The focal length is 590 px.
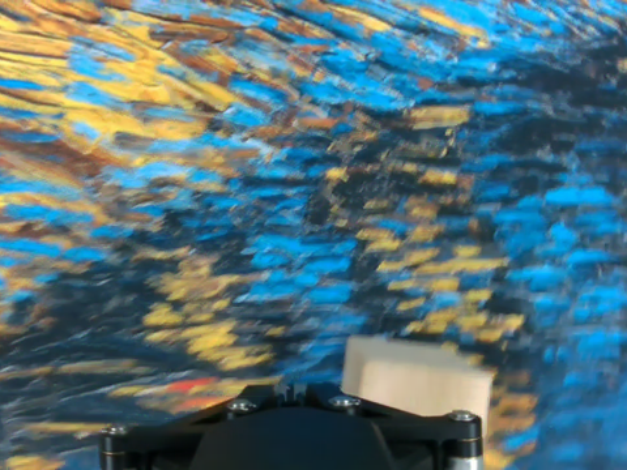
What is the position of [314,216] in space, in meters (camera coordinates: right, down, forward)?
(0.000, -0.010, 0.322)

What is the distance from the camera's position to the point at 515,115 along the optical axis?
0.326m

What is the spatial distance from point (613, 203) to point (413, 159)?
0.114 m

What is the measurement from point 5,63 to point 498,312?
29.6 centimetres

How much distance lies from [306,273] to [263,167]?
62mm

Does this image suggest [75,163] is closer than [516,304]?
Yes

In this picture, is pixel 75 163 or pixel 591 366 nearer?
pixel 75 163

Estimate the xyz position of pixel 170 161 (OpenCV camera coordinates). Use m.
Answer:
(-0.077, -0.040, 0.315)

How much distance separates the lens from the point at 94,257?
31.5cm

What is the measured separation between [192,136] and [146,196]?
4.1cm

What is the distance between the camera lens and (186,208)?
316 mm

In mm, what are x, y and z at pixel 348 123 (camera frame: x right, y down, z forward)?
(19, -60, 320)

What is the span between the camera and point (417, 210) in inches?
12.82

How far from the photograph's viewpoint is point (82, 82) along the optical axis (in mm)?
309

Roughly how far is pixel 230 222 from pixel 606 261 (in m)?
0.210

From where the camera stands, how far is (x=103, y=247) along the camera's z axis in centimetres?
31.5

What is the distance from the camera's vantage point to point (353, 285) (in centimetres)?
32.5

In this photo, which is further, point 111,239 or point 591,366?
point 591,366

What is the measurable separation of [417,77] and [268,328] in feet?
0.519

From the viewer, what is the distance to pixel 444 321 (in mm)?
330

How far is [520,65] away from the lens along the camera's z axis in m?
0.325
